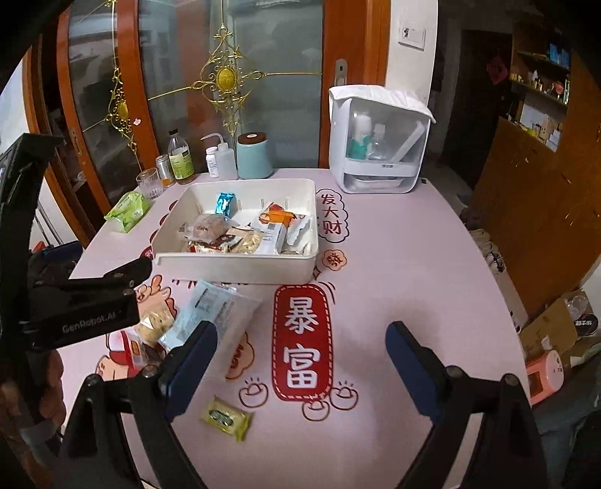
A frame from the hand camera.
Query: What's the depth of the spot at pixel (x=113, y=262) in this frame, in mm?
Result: 443 mm
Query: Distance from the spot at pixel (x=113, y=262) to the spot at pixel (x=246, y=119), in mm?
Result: 577 mm
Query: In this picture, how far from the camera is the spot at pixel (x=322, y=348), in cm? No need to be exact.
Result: 33 cm
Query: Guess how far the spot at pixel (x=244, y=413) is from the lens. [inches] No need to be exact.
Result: 10 in
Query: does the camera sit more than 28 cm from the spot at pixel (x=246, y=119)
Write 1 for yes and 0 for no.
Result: 1
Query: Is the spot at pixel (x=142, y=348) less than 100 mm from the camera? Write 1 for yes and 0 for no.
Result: 0
